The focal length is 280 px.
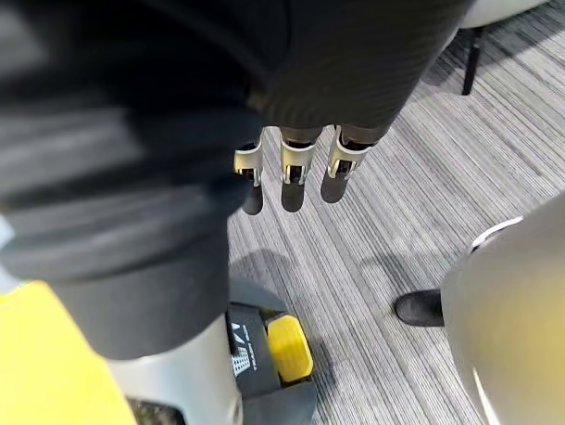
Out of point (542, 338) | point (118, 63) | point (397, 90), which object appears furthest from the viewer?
point (542, 338)

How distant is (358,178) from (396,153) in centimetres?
10.1

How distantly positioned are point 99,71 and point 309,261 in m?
0.621

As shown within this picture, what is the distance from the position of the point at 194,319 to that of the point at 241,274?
0.659 m

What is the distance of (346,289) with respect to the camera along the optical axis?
589 mm

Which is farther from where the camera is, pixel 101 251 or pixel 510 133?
pixel 510 133

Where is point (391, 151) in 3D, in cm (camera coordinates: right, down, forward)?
(25.2, -14.1, 65.9)

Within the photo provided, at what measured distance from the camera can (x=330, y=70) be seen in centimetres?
6.4

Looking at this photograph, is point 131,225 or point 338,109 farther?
point 338,109

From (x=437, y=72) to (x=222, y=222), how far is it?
0.803 m

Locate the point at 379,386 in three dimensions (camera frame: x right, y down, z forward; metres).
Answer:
(0.180, 0.324, 0.513)

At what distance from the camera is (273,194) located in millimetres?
739

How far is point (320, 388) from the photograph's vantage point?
1.791 feet

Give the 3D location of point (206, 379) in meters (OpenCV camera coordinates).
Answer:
(-0.018, 0.040, 0.066)

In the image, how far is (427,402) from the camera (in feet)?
1.577

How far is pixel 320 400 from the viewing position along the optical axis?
539mm

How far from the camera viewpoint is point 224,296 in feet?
0.215

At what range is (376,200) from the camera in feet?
2.073

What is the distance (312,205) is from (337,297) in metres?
0.222

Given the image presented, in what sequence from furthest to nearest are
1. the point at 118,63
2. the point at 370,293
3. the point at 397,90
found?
the point at 370,293 > the point at 397,90 > the point at 118,63

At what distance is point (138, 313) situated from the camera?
5.3cm

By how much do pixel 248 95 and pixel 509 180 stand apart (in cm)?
67.3

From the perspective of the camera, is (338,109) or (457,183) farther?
(457,183)
